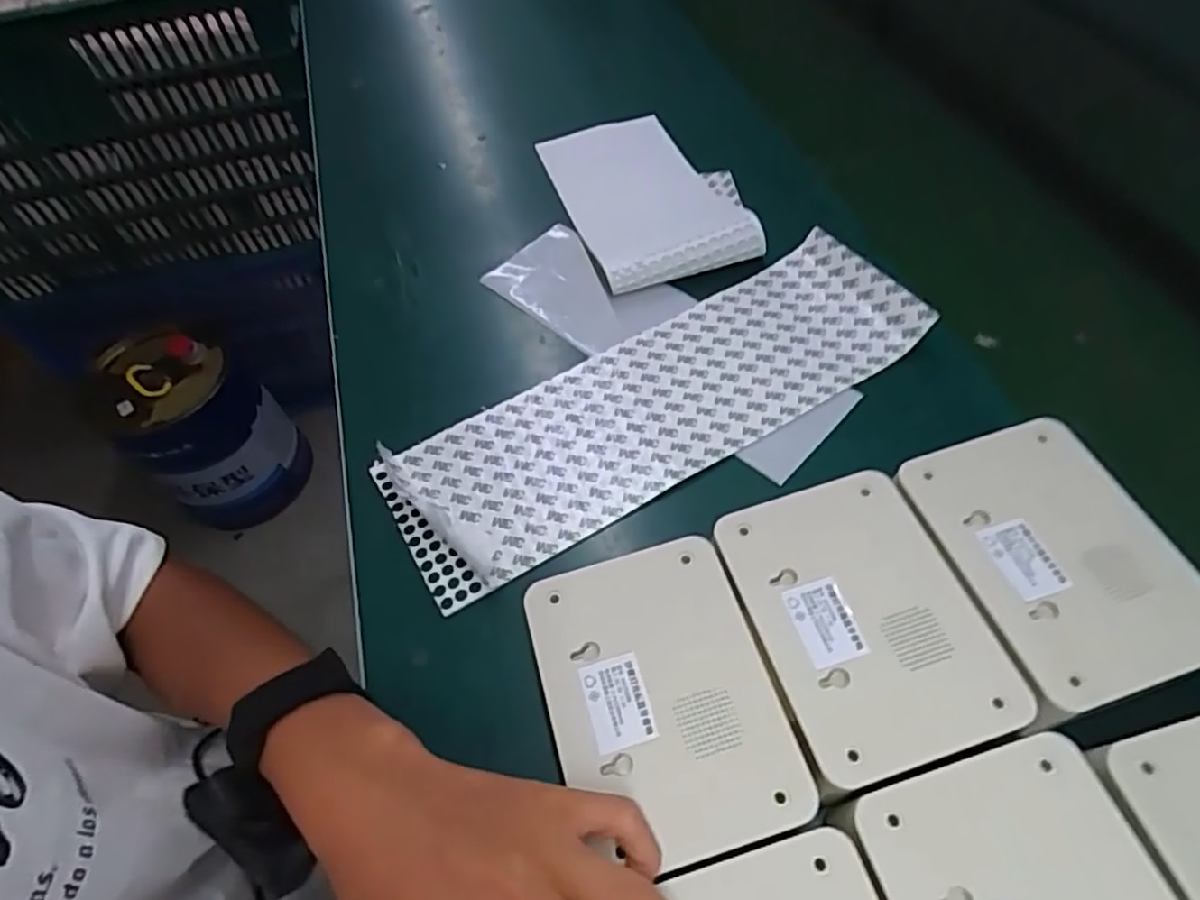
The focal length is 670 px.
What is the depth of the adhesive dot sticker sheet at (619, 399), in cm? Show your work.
Endpoints: (404, 535), (887, 274)
True size ≈ 37.9 cm
Size in pixels = √((887 − 404)² + (535 − 274)²) = 549 px
Depth = focal length × true size / size in pixels = 670 × 37.9 / 549 = 46.3 cm
